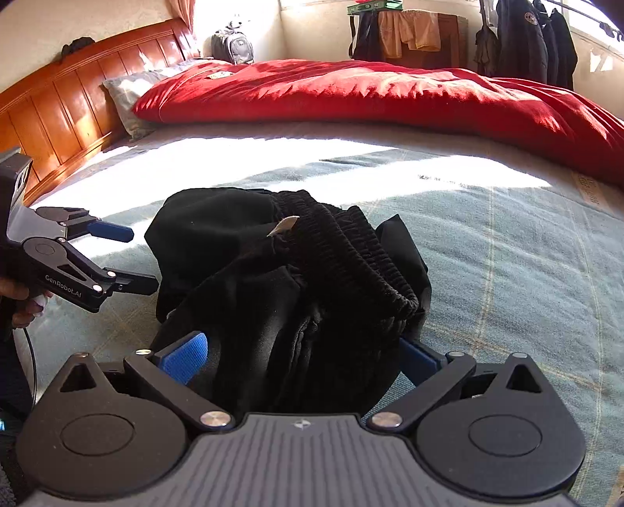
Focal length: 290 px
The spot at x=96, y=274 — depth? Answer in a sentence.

The spot at x=96, y=274 lies at roughly 7 inches from the camera.

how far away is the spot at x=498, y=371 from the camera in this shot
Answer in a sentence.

Seen from the camera, the spot at x=498, y=371 lies at a depth of 3 inches.

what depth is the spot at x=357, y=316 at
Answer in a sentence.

From where the picture was taken, the spot at x=357, y=316 is about 6 inches away.

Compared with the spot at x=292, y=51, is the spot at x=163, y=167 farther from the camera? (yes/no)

no

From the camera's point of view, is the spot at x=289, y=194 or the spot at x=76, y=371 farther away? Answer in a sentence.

Given the spot at x=76, y=371 and the spot at x=289, y=194, the farther one from the lens is the spot at x=289, y=194.

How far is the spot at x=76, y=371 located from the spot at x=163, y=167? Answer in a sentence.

Taking depth into account, the spot at x=76, y=371 and the spot at x=163, y=167 are 27 inches apart.

